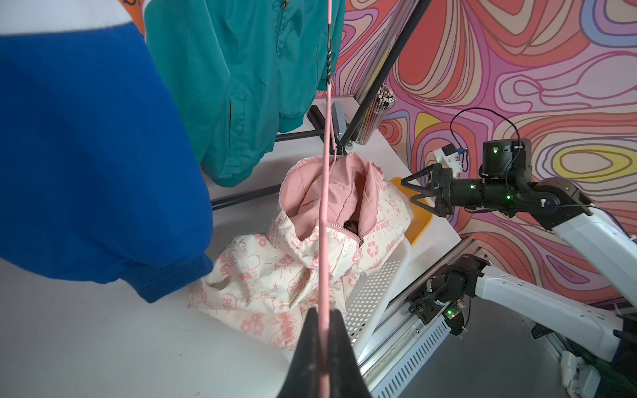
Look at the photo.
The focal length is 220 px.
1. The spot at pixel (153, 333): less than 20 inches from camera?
Yes
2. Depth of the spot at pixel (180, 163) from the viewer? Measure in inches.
5.1
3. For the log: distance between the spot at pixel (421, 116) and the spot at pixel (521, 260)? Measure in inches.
21.7
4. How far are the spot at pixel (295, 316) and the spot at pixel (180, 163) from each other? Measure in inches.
11.1
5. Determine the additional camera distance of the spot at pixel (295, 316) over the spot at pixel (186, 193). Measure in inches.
7.7
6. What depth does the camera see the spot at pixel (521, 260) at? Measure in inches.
27.5
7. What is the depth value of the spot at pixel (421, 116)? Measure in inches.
33.2
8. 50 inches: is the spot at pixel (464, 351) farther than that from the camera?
No
